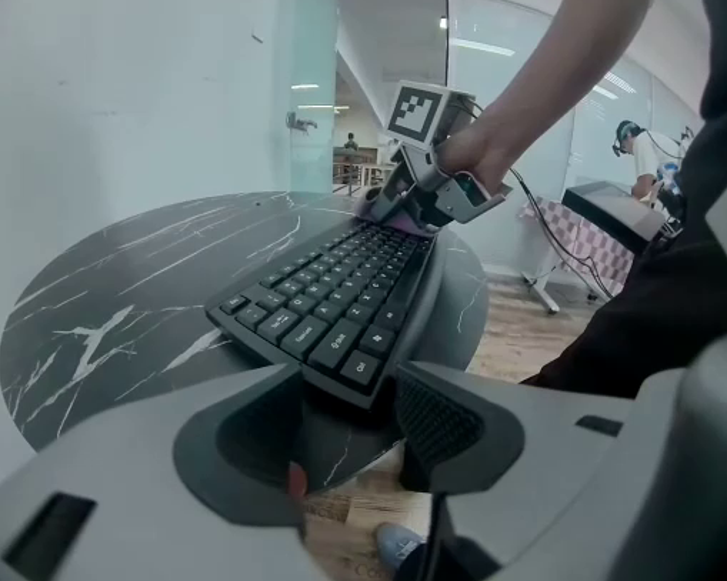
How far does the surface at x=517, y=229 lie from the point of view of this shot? Roughly 1.585 m.
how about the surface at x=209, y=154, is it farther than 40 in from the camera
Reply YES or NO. NO.
